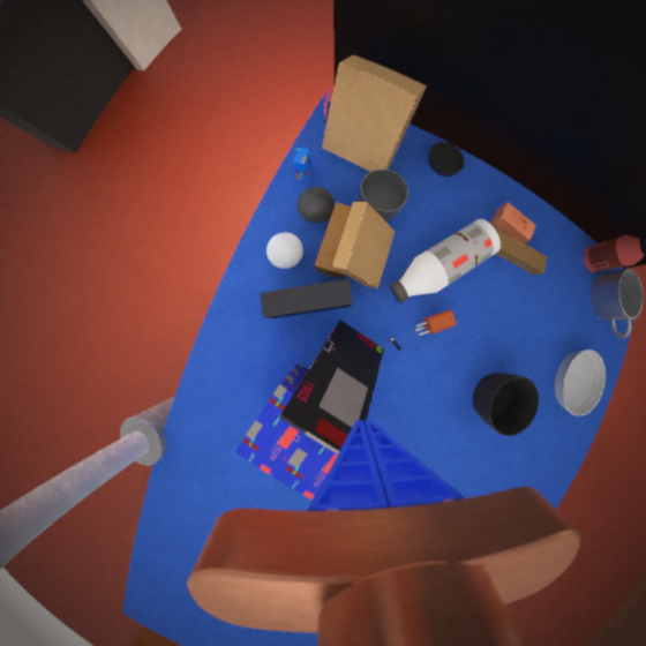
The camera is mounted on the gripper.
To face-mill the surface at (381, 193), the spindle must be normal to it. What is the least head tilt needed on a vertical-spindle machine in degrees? 0
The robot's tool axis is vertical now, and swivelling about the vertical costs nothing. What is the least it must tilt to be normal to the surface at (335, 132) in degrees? 70
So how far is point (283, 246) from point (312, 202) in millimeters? 72
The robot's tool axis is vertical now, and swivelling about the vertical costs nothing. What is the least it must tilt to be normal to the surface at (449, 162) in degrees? 1
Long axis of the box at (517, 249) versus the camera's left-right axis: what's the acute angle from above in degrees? 21
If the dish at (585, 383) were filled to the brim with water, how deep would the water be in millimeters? 26
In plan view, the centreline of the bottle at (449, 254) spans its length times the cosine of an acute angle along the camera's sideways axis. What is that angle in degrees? 32
